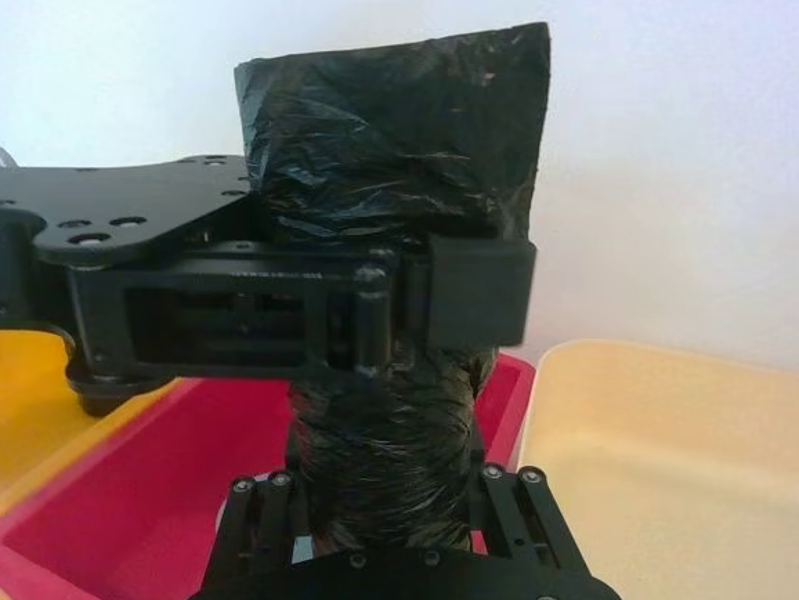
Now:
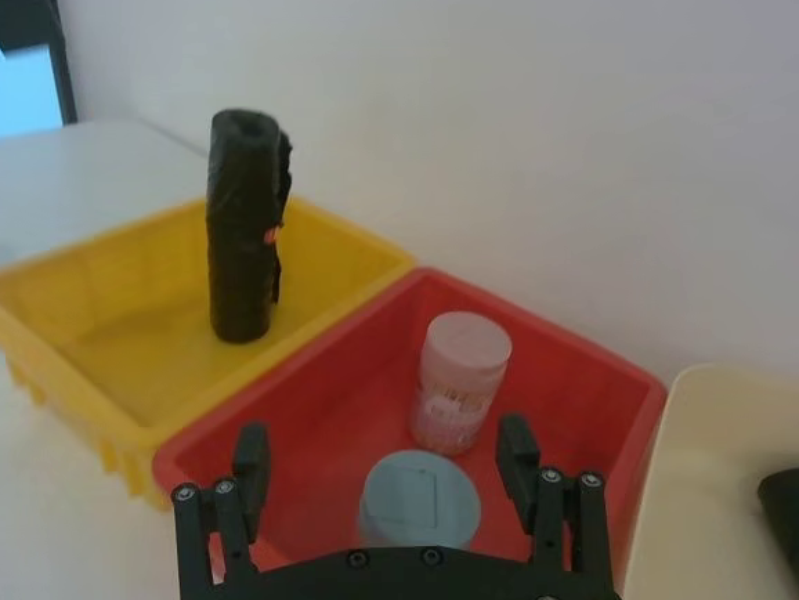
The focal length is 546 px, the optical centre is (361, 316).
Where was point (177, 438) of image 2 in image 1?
[9, 515]
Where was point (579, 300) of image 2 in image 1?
hidden
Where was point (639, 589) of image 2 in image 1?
hidden
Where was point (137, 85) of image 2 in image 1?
out of view
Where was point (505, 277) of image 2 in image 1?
hidden
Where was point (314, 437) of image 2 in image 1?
[195, 494]
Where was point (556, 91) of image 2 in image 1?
hidden
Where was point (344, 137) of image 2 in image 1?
hidden
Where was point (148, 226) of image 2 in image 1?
out of view
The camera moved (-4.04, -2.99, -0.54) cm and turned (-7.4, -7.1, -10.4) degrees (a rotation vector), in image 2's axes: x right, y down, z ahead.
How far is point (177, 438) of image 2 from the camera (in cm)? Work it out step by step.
Match in image 1: (9, 515)
Lens distortion: small
Without the rotation = (9, 515) rotated by (7.4, 7.1, 10.4) degrees = (86, 374)
Shift in x = 86 − 177 = -91 px
Pixels from centre = 86 − 361 = -275 px
Depth = (focal length × move right − pixels from centre × move ahead) ÷ shift = (546 × (-4.04) − (-275) × (-0.54)) ÷ (-91) = (-2205.84 − 148.5) ÷ (-91) = -2354.34 ÷ (-91) = 25.9 cm
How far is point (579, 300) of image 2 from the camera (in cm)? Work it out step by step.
Match in image 1: hidden, so can't triangulate
Estimated depth ≈ 43.2 cm
